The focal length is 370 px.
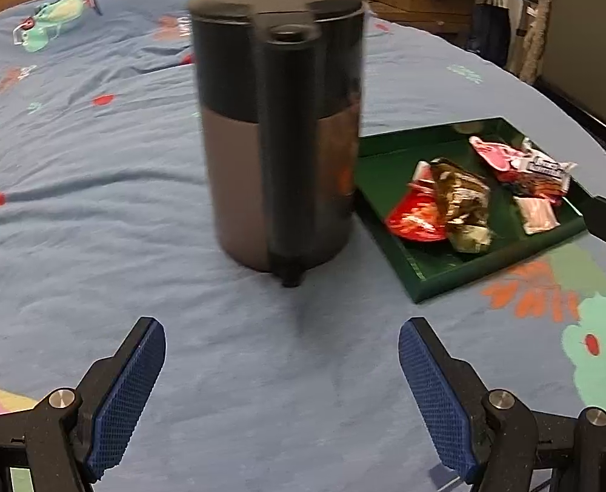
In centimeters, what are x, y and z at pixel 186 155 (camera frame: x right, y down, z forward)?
(-14.8, -11.5, 45.2)

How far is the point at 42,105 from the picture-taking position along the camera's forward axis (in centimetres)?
60.6

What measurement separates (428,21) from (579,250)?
167.9 cm

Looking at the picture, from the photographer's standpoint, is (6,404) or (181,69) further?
(181,69)

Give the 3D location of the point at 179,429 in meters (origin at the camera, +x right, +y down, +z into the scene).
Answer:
(-0.088, 0.135, 0.238)

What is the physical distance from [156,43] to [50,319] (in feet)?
2.627

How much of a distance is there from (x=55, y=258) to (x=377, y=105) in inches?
19.87

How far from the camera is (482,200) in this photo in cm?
34.4

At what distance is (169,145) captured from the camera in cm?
46.6

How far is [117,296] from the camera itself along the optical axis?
1.012 feet

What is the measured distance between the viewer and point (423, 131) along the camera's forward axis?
18.42 inches

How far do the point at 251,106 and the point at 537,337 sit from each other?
30.3 cm

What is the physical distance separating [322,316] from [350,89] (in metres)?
0.181

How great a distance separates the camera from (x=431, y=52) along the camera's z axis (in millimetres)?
768

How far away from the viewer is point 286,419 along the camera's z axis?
24.7cm

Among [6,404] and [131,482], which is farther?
[6,404]

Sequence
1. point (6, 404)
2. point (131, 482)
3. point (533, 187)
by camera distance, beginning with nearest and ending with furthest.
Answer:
point (131, 482) → point (6, 404) → point (533, 187)

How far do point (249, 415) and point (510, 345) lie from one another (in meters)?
0.221

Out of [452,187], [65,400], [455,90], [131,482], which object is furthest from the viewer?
[455,90]

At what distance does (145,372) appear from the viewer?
3.77 inches

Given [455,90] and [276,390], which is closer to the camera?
[276,390]

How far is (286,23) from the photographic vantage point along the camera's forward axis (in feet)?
0.518

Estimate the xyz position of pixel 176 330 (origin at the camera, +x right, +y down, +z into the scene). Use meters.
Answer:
(-0.105, 0.072, 0.292)
